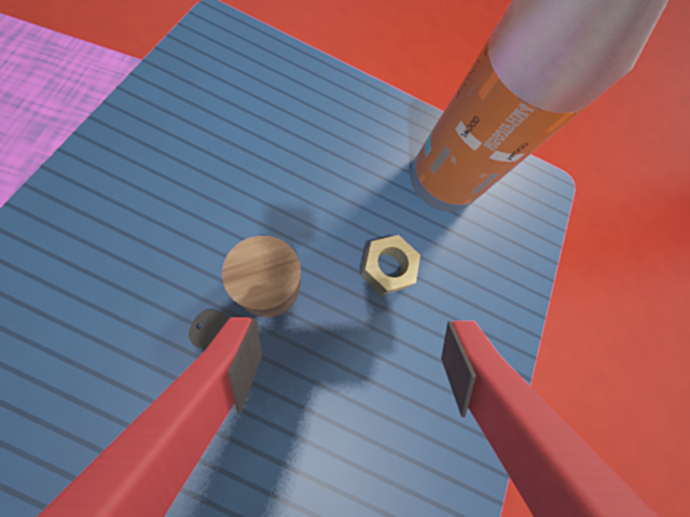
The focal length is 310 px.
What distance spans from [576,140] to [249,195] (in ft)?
4.431

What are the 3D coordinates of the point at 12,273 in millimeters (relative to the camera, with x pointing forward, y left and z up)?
(209, 225, -10)

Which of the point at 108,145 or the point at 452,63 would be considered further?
the point at 452,63

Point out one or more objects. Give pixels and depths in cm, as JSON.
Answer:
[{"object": "bottle", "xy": [527, 91], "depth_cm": 15.3}, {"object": "cylinder", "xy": [262, 276], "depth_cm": 18.8}, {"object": "key", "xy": [208, 327], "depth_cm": 21.4}, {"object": "nut", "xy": [402, 257], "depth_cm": 24.1}]

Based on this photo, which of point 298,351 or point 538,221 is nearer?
point 298,351

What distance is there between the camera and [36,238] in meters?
0.217

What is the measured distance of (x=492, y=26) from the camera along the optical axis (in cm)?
125.6

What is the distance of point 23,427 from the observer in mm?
187

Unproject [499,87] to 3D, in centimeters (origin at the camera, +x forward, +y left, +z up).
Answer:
(16.2, -8.1, 8.9)

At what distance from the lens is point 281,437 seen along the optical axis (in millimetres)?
205

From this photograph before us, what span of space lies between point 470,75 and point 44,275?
12.00 inches

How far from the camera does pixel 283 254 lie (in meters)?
0.193

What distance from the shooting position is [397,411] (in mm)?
220

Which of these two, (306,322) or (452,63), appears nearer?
(306,322)

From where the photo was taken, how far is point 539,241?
0.912 ft

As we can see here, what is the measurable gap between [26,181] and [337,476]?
0.306 metres

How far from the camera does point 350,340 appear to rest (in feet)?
0.752

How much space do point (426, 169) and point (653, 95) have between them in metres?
1.708
